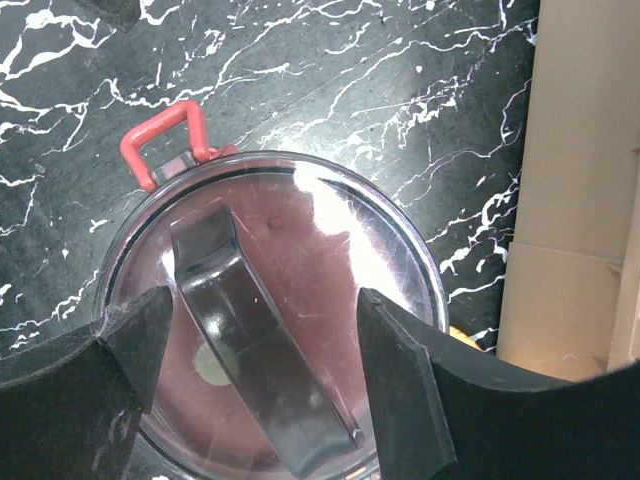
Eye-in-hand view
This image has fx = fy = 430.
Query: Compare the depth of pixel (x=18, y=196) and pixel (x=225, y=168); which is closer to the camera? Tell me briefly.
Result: Comparing pixel (x=18, y=196) and pixel (x=225, y=168), the smaller distance from the camera belongs to pixel (x=225, y=168).
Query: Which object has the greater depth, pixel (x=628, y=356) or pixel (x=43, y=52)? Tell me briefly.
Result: Between pixel (x=43, y=52) and pixel (x=628, y=356), the one that lies farther from the camera is pixel (x=43, y=52).
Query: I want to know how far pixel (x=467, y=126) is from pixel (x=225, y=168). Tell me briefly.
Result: A straight line from pixel (x=467, y=126) to pixel (x=225, y=168) would be 0.255 meters long.
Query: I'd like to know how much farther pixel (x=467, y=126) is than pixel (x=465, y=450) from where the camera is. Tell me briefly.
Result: The front-to-back separation from pixel (x=465, y=450) back to pixel (x=467, y=126) is 0.293 meters.
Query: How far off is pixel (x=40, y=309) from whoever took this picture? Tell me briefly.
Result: Relative to the camera, pixel (x=40, y=309) sits at a depth of 0.332 meters.
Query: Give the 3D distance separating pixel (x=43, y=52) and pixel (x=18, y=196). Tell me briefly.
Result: The segment joining pixel (x=43, y=52) and pixel (x=18, y=196) has a length of 0.113 meters.
